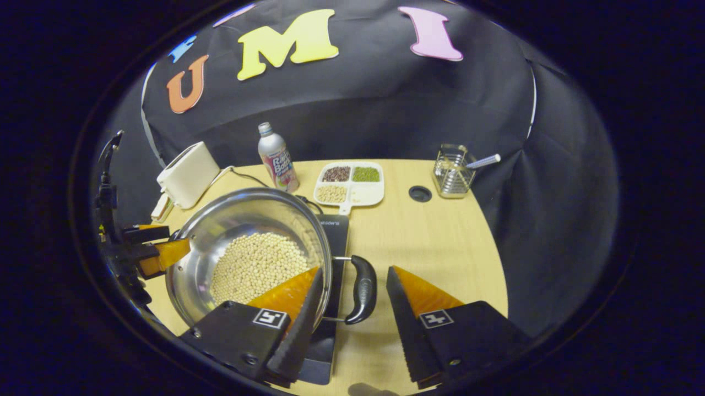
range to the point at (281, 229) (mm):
249
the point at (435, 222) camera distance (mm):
313
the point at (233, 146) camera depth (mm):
568
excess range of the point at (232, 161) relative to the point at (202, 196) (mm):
182
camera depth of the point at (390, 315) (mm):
201
